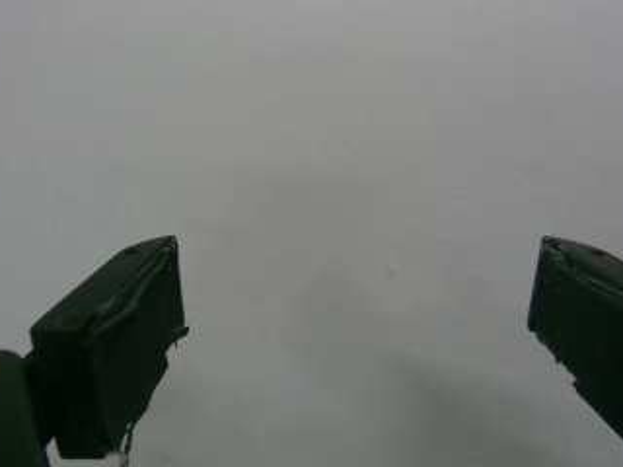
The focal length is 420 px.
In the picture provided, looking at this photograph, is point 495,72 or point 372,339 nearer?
point 372,339

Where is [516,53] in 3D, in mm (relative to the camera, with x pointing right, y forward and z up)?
(110, 222, 96)

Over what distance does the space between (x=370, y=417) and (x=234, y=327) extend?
5.0 cm

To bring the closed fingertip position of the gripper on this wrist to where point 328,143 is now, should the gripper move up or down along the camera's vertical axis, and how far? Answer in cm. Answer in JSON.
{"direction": "up", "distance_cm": 4.6}

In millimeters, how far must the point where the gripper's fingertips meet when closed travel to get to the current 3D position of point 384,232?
49

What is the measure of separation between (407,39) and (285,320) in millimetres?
173

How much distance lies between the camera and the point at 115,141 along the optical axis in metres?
0.186

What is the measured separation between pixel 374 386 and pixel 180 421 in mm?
58

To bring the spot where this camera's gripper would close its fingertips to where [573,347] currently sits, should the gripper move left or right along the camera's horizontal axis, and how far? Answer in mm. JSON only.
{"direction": "right", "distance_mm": 40}

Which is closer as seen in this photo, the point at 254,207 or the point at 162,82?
the point at 254,207

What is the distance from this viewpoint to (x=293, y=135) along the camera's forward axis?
0.616 ft

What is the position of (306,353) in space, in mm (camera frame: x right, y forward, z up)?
(-1, 132, -37)

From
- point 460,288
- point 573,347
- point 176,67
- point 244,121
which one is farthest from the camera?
point 176,67

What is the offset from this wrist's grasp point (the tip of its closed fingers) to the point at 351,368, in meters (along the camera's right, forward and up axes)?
(0.002, 0.017, -0.035)

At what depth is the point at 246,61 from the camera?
0.718 feet

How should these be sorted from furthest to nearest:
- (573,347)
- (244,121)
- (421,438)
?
(244,121)
(421,438)
(573,347)

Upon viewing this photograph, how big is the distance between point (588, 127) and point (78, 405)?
0.714ft

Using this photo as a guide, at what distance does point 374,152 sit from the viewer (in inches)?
7.13

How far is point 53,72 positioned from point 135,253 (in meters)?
0.181

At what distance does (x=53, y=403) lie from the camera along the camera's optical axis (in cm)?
6.5

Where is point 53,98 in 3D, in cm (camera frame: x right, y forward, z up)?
(-12.3, 20.3, 6.5)

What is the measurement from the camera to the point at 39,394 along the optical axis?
0.063 m

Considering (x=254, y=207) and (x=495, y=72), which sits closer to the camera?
(x=254, y=207)

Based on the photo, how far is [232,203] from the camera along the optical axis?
16.6cm

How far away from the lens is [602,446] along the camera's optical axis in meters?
0.116

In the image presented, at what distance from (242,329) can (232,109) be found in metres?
0.108

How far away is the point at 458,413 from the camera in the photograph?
0.122 meters
